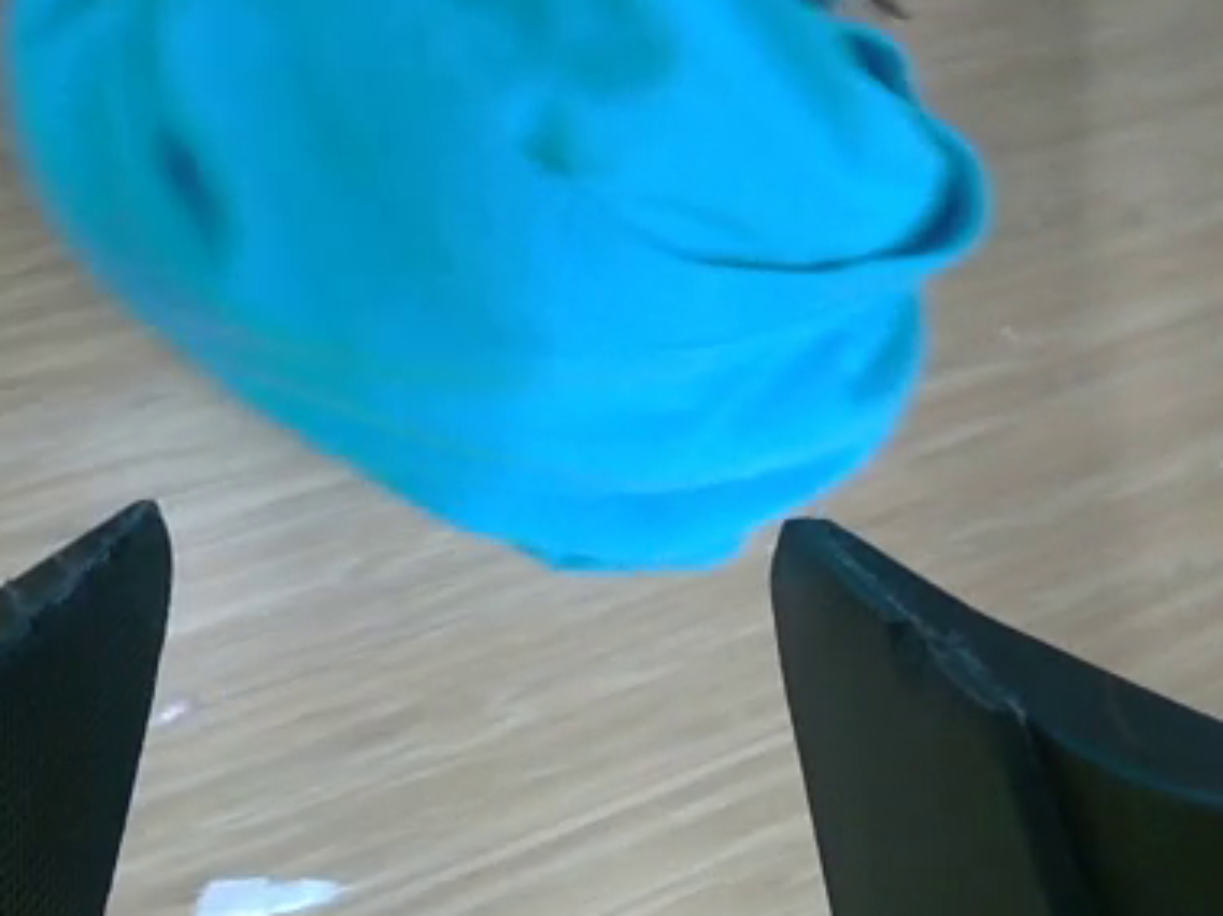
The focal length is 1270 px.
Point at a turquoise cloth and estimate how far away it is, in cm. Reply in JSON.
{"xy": [475, 137], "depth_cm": 19.8}
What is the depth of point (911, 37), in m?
0.31
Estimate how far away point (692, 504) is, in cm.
25.1
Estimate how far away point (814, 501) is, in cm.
32.6
